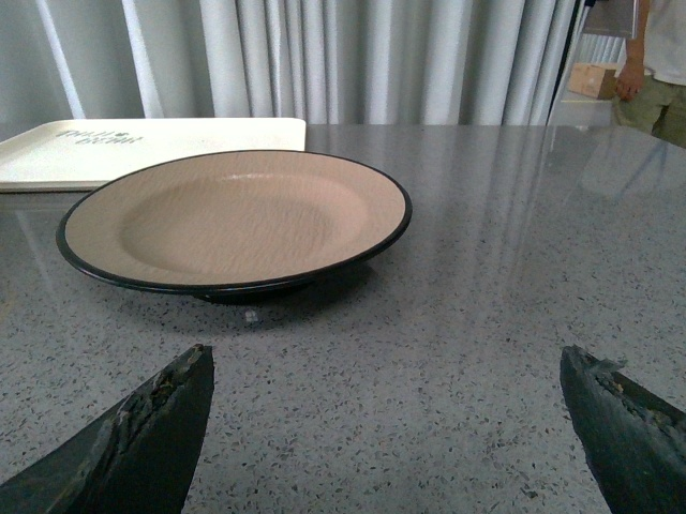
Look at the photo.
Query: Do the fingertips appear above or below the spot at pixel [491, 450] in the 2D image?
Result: Above.
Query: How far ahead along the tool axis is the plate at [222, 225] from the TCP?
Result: 21.4 centimetres.
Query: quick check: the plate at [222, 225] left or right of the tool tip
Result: Left.
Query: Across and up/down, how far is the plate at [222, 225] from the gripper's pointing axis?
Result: Left 9.9 centimetres and down 6.6 centimetres.
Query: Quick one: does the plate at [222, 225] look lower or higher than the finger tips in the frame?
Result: Higher.
